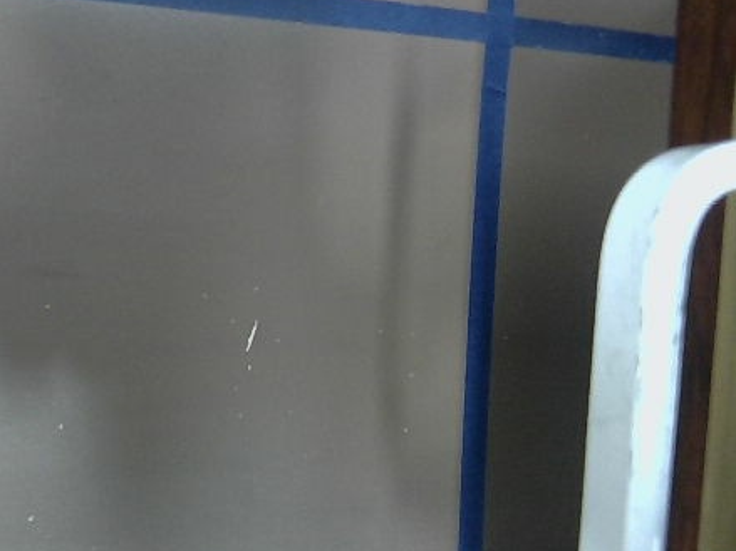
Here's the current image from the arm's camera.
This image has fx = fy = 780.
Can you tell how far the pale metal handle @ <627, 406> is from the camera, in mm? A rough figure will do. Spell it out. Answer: one hundred thirty-two millimetres
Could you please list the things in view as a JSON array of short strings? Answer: ["grey metallic surface", "blue tape strips", "pale curved bar", "dark brown strip", "yellowish strip"]
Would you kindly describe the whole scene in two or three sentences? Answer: A smooth grey metallic surface with a few small pale marks fills most of the view, crossed by strips of blue tape. A pale curved bar, which looks like a handle, stands out at the right. Behind it, a dark brown strip and a yellowish strip run along the right edge.
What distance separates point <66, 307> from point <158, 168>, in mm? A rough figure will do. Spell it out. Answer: fifty-one millimetres
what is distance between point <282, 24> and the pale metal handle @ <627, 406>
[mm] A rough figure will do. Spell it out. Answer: one hundred sixty-nine millimetres
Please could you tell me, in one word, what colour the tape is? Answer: Blue
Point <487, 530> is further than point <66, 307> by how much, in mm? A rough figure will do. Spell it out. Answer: fifty-eight millimetres
